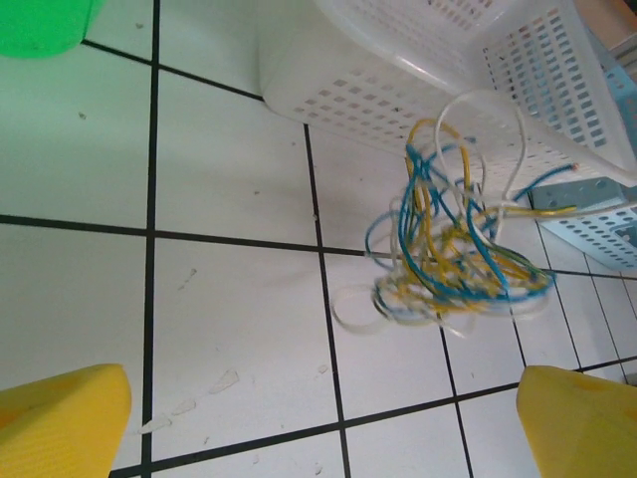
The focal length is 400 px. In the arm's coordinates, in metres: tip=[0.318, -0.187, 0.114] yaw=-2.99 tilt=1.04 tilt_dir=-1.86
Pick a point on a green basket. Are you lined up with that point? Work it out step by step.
Green basket: pixel (38, 29)
Going straight down, the gripper lands at: (181, 400)
Gap right in the picture ≈ -0.087 m
Gap up in the picture ≈ 0.133 m
Picture right, in the arm's axes = (cos(yaw), sin(yaw)) = (cos(-2.99), sin(-2.99)) = (-0.989, -0.151)
Picture up, in the arm's axes = (-sin(yaw), cos(yaw)) = (0.151, -0.989)
Move = gap right × picture right + gap up × picture up = -0.087 × (-0.989, -0.151) + 0.133 × (0.151, -0.989) = (0.106, -0.118) m
New position = tip + move = (0.318, -0.187) + (0.106, -0.118) = (0.424, -0.305) m
Distance to move = √(0.106² + (-0.118)²) = 0.159 m
Lined up (within 0.02 m)? 0.159 ≥ 0.02, so no
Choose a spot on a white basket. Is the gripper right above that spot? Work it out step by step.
White basket: pixel (356, 69)
Going straight down, the gripper lands at: (181, 400)
Gap right in the picture ≈ 0.038 m
Gap up in the picture ≈ 0.147 m
Picture right, in the arm's axes = (cos(yaw), sin(yaw)) = (cos(-2.99), sin(-2.99)) = (-0.989, -0.151)
Picture up, in the arm's axes = (-sin(yaw), cos(yaw)) = (0.151, -0.989)
Move = gap right × picture right + gap up × picture up = 0.038 × (-0.989, -0.151) + 0.147 × (0.151, -0.989) = (-0.015, -0.151) m
New position = tip + move = (0.318, -0.187) + (-0.015, -0.151) = (0.303, -0.338) m
Distance to move = √((-0.015)² + (-0.151)²) = 0.152 m
Lined up (within 0.02 m)? 0.152 ≥ 0.02, so no
